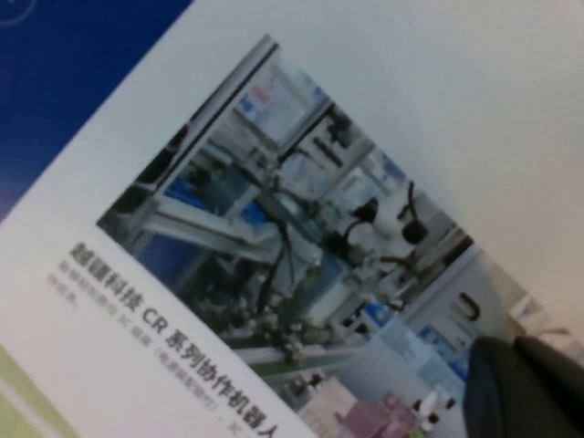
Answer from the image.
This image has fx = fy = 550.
distance from camera to the spot at pixel (396, 82) ... 13 cm.
est. distance the spot at pixel (396, 82) to the spot at pixel (392, 397) ... 7 cm.
the spot at pixel (162, 121) camera distance ... 13 cm.
the spot at pixel (392, 397) depth ... 13 cm.
the spot at pixel (171, 149) depth from viewpoint ... 13 cm.
camera depth of the spot at pixel (284, 362) ... 13 cm.
dist the spot at pixel (415, 18) to the spot at pixel (554, 114) ... 4 cm.
